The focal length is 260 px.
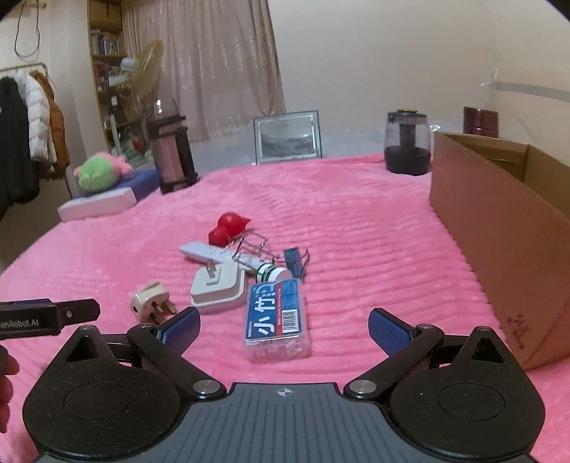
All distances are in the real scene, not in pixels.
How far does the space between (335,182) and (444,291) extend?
0.37m

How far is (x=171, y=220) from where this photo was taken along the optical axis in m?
0.53

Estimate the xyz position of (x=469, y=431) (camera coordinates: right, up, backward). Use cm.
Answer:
(3.6, -3.6, -3.3)

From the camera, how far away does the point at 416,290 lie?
0.25 metres

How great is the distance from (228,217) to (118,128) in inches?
82.41

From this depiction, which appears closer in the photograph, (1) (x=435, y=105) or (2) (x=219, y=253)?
(2) (x=219, y=253)

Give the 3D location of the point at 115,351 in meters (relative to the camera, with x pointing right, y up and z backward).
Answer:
(-0.057, -0.036, -0.072)

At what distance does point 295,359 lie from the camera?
0.690 ft

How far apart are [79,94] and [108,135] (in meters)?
0.44

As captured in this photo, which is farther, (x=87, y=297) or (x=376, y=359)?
(x=87, y=297)

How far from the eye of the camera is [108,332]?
26.1 centimetres

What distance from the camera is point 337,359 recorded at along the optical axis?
0.20 metres

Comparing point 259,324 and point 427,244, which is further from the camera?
point 427,244

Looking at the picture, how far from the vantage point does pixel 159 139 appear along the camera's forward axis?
0.65 m

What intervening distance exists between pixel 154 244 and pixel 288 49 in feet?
3.88

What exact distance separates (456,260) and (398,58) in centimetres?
128.4

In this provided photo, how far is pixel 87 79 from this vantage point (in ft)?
4.21

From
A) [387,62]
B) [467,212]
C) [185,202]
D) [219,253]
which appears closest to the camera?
[467,212]

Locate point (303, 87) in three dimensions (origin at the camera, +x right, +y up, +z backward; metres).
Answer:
(0.101, 0.797, -1.166)

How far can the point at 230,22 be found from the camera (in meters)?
1.52

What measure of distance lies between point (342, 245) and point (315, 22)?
127.8 cm

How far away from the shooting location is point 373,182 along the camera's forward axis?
0.53 meters

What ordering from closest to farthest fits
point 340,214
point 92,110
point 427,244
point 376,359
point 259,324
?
1. point 376,359
2. point 259,324
3. point 427,244
4. point 340,214
5. point 92,110
